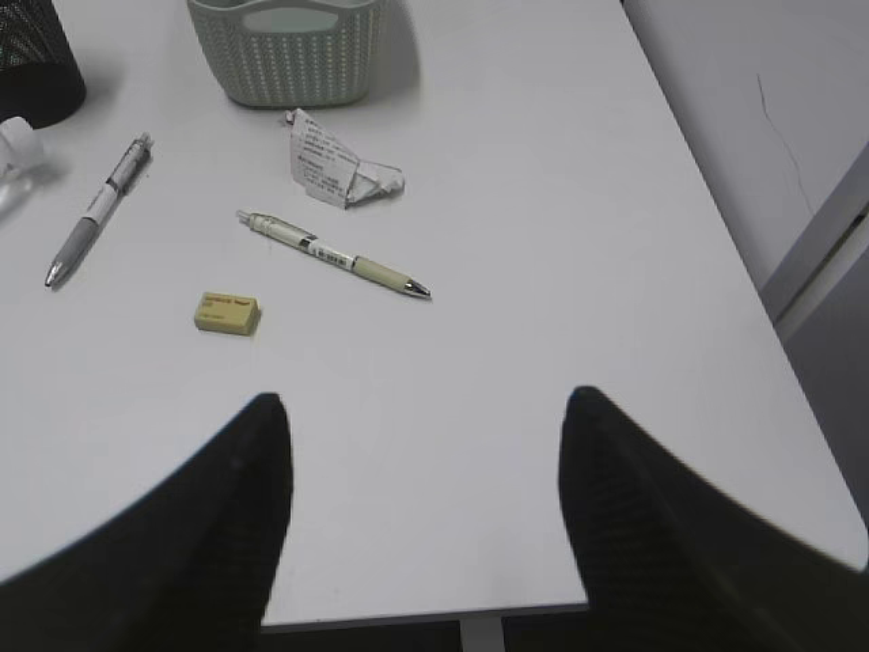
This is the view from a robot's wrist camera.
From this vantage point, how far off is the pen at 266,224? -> That's 17.6 in.
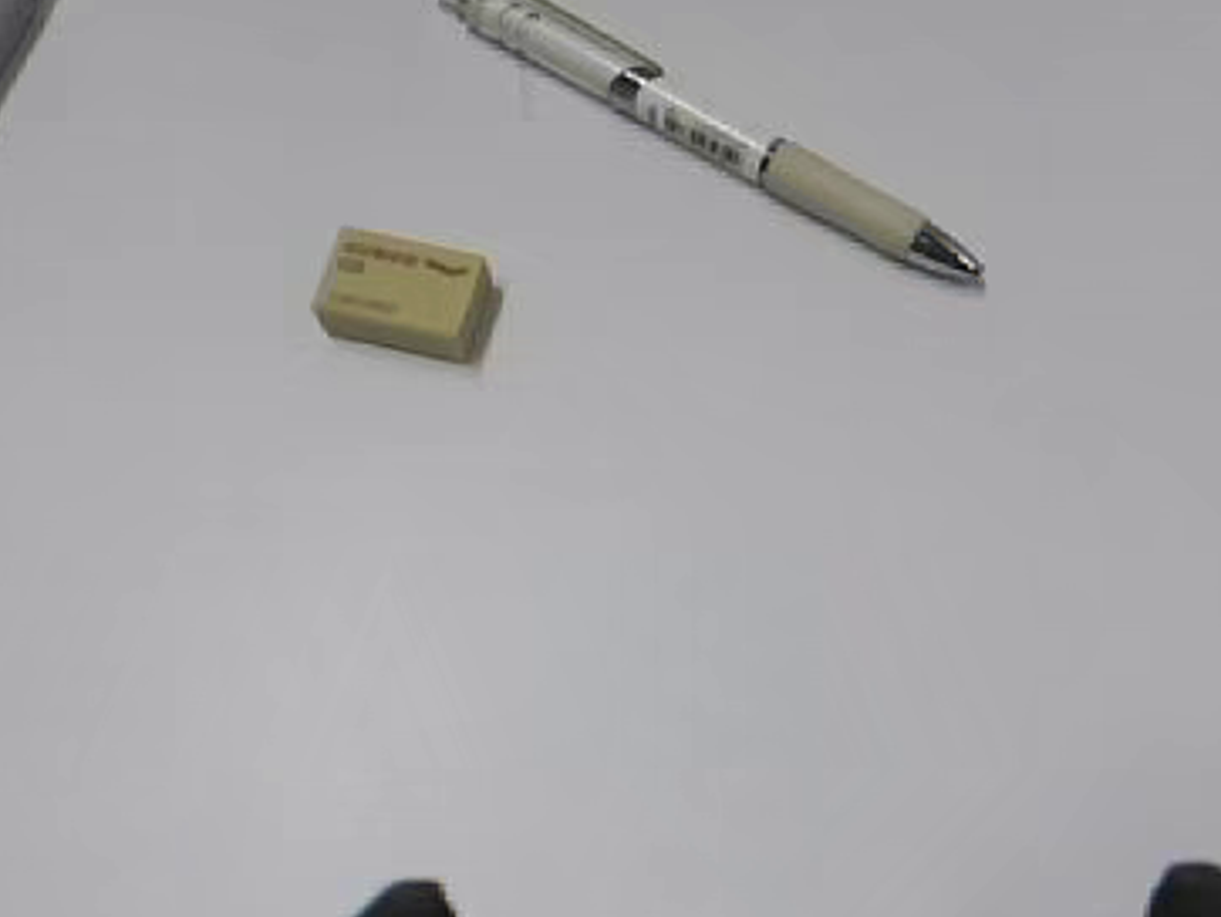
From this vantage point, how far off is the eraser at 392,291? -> That's 13.8 in.
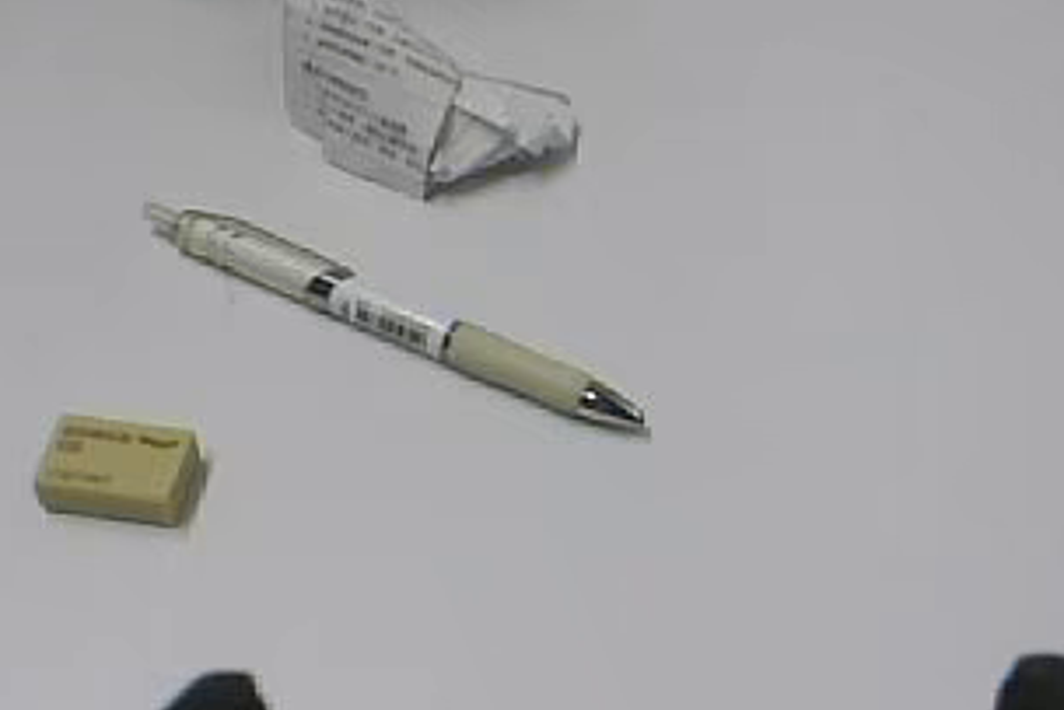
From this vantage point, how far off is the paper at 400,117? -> That's 18.1 in.
